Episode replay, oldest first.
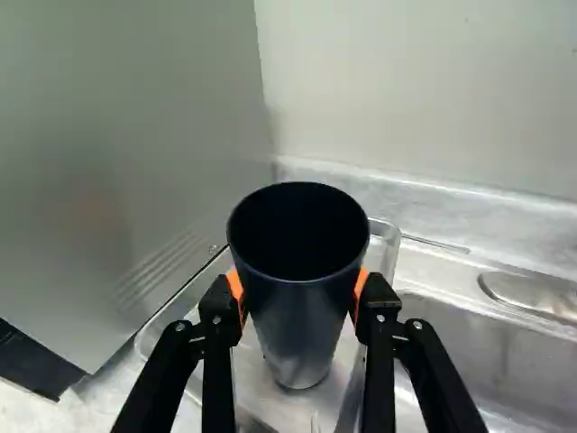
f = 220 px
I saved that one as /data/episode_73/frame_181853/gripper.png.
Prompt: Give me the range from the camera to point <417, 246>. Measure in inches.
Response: Approximately 14.0 inches.

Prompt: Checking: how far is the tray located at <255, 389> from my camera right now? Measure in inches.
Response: Approximately 8.3 inches.

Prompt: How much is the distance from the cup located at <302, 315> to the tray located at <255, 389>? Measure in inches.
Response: Approximately 6.5 inches.

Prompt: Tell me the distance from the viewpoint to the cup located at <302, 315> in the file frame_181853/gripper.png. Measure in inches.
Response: Approximately 4.1 inches.

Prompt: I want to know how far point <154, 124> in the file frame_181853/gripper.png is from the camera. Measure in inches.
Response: Approximately 7.6 inches.

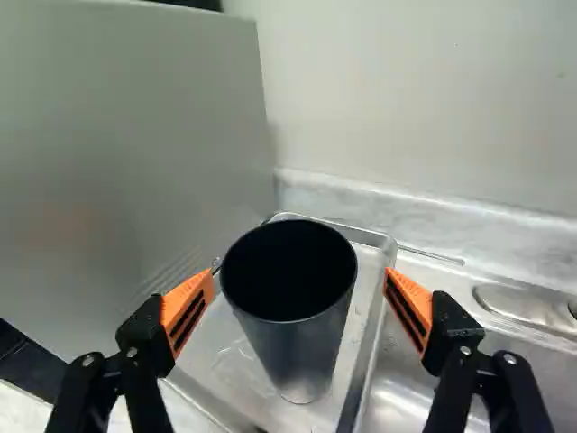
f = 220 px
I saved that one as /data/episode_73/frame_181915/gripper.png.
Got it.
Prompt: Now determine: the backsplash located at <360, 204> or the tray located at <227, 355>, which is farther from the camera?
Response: The backsplash.

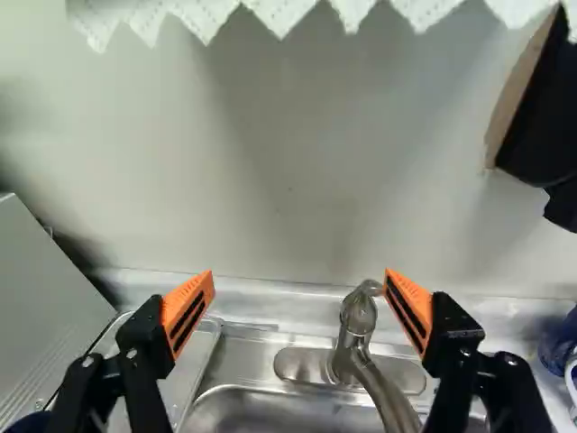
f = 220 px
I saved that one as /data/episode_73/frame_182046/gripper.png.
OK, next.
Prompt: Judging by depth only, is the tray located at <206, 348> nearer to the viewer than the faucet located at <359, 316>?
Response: No.

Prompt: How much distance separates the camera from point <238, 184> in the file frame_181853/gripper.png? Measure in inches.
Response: Approximately 12.5 inches.

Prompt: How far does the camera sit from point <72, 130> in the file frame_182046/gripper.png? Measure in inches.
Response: Approximately 11.5 inches.

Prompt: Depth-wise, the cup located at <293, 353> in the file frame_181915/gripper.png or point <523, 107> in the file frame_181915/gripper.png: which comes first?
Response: The cup located at <293, 353> in the file frame_181915/gripper.png.

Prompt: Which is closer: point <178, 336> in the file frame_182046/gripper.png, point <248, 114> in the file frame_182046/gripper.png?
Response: Point <178, 336> in the file frame_182046/gripper.png.

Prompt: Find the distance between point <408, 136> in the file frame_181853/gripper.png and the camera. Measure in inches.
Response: Approximately 13.0 inches.

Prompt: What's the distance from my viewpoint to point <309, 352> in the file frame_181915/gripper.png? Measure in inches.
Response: Approximately 5.1 inches.

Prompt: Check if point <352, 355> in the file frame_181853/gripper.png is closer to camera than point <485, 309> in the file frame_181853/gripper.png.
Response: Yes.

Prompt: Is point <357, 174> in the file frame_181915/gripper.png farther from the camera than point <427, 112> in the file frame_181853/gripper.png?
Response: Yes.

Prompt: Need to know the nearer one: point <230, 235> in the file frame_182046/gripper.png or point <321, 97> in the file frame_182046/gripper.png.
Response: Point <321, 97> in the file frame_182046/gripper.png.

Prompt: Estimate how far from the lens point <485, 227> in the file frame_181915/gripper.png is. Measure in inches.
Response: Approximately 12.8 inches.

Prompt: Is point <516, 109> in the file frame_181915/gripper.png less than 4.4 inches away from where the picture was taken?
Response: No.

